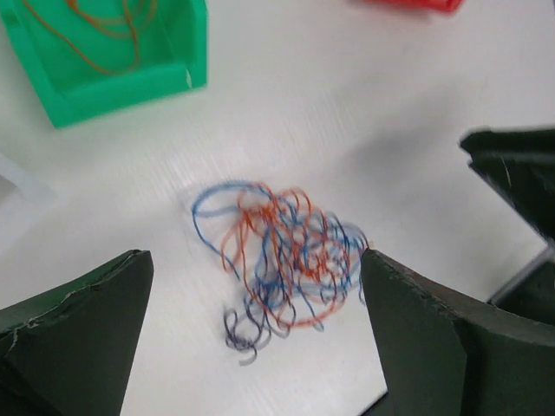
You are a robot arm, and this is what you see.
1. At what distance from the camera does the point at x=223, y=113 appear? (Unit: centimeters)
About 34.9 centimeters.
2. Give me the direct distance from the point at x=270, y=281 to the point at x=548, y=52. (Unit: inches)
About 20.4 inches.
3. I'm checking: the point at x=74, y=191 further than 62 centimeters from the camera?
No.
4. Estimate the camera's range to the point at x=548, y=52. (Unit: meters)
About 0.553 meters.
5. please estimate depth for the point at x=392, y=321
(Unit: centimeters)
About 11.8 centimeters.
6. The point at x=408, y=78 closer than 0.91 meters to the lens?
Yes.
